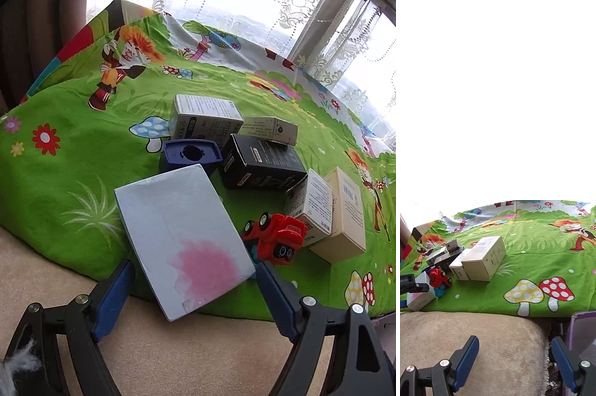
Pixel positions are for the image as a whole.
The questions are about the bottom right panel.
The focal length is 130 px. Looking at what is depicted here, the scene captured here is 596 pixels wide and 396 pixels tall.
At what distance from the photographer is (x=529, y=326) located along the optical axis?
17.9 centimetres

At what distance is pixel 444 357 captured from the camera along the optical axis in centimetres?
11.7

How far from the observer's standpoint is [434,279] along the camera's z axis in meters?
0.245

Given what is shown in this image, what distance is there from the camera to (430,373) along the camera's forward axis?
6.8cm

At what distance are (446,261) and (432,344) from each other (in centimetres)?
22.9

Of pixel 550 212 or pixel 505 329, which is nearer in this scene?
pixel 505 329

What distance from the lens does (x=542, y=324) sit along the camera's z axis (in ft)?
0.647

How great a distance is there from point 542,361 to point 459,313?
0.475 feet

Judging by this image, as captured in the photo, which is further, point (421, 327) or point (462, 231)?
point (462, 231)

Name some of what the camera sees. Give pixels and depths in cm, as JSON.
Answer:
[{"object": "beige cushion", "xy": [503, 361], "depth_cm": 11.9}]

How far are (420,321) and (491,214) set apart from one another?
2.039ft

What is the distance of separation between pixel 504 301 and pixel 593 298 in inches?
5.80

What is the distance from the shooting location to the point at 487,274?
0.240 metres

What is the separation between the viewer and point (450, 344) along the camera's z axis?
0.431 ft

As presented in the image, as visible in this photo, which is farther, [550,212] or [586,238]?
[550,212]

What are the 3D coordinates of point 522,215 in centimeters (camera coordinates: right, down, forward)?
(10.2, -38.7, 50.4)

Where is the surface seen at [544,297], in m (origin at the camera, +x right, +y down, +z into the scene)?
(0.074, -0.001, 0.195)

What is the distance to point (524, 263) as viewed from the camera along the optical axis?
260 mm
